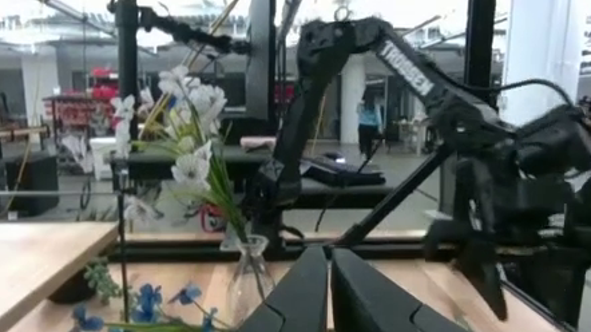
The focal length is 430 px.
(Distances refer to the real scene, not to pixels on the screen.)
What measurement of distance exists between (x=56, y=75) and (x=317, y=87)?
14.137 ft

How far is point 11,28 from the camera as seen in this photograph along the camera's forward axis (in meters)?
4.066

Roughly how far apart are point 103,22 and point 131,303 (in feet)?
13.805

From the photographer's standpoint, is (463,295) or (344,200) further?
(344,200)

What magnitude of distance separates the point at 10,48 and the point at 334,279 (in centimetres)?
498.7

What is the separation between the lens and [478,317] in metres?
0.557

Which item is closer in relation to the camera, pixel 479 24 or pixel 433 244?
pixel 433 244

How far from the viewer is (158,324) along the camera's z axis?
43.8 centimetres

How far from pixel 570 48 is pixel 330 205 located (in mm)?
3277

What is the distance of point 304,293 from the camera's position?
7.7 centimetres

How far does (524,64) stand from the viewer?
3475mm

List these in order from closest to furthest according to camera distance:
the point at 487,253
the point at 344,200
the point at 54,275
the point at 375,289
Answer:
the point at 375,289, the point at 54,275, the point at 487,253, the point at 344,200

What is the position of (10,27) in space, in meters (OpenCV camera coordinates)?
(-2.673, -1.294, 4.060)

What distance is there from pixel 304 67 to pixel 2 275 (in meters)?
0.480

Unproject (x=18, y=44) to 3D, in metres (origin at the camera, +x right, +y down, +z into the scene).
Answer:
(-2.636, -1.148, 4.113)

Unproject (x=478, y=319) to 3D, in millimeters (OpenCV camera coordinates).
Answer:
(237, 199, 553)

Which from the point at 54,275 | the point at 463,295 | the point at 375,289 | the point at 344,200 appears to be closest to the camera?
the point at 375,289

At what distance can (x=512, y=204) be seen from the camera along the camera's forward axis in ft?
1.527

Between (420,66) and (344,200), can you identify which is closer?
(420,66)

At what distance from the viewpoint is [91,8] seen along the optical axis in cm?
408.1

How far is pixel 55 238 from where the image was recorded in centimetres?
39.6

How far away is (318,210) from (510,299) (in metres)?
0.503

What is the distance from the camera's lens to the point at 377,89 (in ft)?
12.394
